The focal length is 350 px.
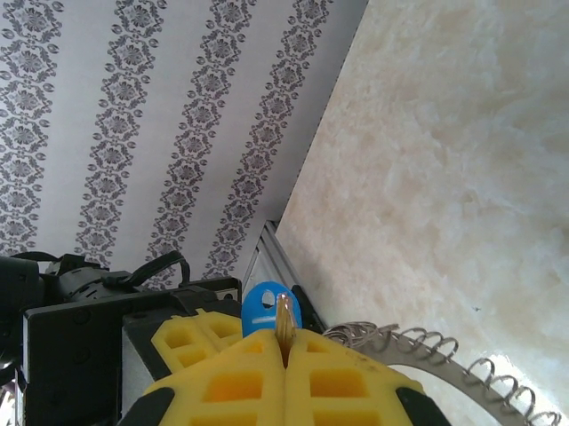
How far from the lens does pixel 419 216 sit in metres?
0.41

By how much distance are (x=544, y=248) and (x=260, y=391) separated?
310mm

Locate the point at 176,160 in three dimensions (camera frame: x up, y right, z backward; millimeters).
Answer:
(109, -208, -671)

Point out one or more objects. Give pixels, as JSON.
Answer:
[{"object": "blue key", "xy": [269, 311]}]

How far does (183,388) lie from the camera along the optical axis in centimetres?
6.4

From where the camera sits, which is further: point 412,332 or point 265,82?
point 265,82

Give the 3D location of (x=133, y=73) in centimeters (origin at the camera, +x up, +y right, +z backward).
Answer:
(24.0, -25.2, -58.0)

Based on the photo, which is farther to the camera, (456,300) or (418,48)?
(418,48)

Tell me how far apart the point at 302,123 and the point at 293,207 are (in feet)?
0.57

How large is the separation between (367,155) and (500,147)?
203mm

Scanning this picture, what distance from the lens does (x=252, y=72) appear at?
25.28 inches

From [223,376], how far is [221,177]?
2.189 feet

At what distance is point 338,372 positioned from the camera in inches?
2.78

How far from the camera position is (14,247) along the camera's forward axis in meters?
0.65

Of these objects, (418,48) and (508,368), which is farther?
(418,48)

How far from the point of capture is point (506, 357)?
295 mm

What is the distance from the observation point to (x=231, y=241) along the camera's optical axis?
31.37 inches

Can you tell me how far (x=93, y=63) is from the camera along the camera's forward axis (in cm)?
55.6
